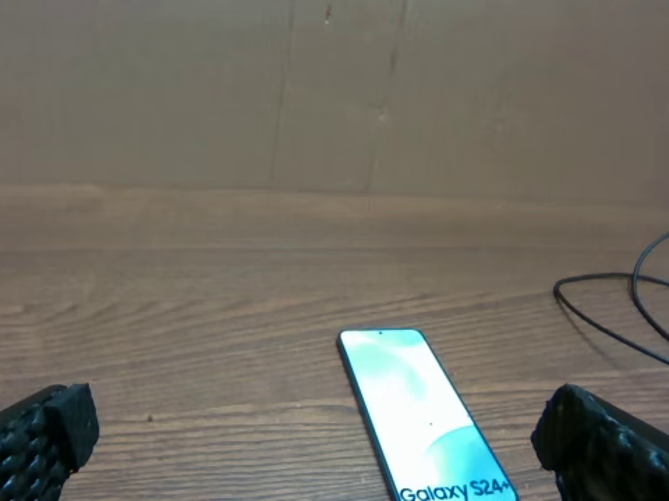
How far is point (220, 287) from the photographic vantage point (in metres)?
0.410

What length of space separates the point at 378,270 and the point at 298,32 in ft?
1.003

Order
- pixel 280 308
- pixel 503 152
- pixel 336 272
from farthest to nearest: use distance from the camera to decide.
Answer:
pixel 503 152
pixel 336 272
pixel 280 308

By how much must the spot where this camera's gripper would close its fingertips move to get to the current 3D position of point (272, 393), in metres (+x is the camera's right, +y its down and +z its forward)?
(-0.035, 0.066, 0.220)

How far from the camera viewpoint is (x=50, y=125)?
508mm

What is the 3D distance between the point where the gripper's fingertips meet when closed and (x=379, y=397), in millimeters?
240

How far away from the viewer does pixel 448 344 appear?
15.78 inches

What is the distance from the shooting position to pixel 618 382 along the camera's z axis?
399 mm

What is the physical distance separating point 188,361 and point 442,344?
0.213m

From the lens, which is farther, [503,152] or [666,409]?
[503,152]

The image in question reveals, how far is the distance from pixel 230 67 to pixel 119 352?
37.3cm

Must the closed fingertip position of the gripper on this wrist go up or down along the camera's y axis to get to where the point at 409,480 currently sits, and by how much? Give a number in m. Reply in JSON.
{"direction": "down", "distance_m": 0.102}

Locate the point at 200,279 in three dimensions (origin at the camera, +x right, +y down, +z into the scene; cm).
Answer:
(-12.6, 2.7, 41.5)

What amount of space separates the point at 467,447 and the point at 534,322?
0.201 metres

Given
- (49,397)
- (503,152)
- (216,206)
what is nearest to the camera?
(49,397)

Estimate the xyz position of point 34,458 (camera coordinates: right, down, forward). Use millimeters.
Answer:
(-51, 36, 73)

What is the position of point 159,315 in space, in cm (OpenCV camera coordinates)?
(-14.4, 5.3, 36.2)

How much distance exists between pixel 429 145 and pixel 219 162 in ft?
1.000

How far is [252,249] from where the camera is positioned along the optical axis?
47.8 centimetres

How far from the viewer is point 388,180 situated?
0.681 m

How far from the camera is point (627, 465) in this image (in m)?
0.072

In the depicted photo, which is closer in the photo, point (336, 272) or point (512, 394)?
point (512, 394)

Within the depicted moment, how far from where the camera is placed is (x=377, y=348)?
36.4cm

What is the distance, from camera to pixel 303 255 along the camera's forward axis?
1.600 feet

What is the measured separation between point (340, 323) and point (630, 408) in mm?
237

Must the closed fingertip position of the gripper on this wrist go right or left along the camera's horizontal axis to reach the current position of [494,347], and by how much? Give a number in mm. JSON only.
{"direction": "right", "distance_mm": 148}

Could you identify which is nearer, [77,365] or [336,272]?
[77,365]
